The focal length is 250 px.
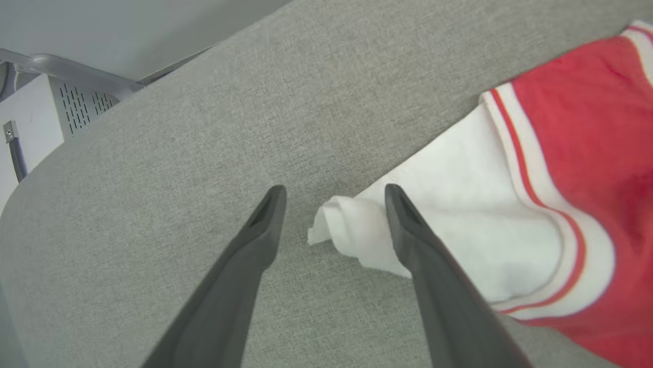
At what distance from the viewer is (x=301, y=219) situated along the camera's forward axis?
0.139 m

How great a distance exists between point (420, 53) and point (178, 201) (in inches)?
6.51

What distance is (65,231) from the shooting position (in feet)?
0.558

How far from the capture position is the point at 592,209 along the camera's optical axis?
11.3cm

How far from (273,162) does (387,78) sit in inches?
3.09

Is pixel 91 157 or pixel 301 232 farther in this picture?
pixel 91 157

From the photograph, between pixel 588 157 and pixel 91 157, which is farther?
pixel 91 157

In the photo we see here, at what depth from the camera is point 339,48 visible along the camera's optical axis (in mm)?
142

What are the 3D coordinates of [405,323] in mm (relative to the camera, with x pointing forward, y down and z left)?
(130, 79, -42)

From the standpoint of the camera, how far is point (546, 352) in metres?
0.120

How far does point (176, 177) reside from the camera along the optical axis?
153mm

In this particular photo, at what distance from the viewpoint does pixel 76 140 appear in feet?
0.576

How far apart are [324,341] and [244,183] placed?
3.94 inches

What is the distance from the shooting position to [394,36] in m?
0.137

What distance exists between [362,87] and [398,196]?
7.0 centimetres

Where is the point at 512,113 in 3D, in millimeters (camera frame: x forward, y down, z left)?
(122, -31, -93)

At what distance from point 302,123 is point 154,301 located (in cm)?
14.8

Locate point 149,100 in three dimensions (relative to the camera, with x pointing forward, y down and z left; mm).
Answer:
(164, -51, 120)

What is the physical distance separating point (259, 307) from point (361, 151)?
0.107 m

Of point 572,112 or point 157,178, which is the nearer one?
point 572,112

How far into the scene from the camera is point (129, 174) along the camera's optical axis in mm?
160
